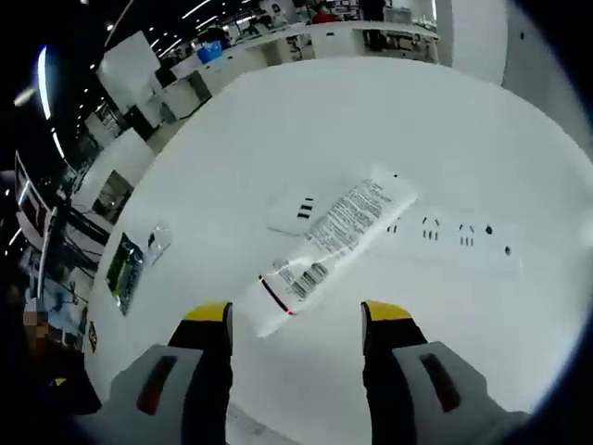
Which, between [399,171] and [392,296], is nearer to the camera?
[392,296]

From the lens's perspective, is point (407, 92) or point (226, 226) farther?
point (407, 92)

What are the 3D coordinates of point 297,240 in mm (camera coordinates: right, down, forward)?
(0, 21, 184)

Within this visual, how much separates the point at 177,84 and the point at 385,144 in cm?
357.6

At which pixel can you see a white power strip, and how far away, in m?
(454, 236), 0.139 m

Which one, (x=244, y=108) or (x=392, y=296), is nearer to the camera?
(x=392, y=296)

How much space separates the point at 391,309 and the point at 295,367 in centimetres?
9.7

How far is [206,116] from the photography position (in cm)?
43.9

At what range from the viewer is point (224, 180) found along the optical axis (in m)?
0.261

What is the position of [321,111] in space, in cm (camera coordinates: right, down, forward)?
(3.8, -17.6, 28.7)

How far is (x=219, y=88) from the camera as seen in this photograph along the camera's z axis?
6.822 ft

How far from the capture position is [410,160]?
19.4cm

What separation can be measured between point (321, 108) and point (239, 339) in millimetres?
340

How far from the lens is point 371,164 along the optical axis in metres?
0.206

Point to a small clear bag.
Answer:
(157, 239)

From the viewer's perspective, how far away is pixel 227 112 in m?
0.400

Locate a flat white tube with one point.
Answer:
(329, 250)

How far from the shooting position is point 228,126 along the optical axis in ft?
1.154

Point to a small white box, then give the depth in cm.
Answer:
(295, 211), 20.1 cm

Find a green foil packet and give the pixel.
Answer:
(123, 269)

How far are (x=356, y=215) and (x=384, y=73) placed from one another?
0.392 metres

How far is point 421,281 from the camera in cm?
13.3
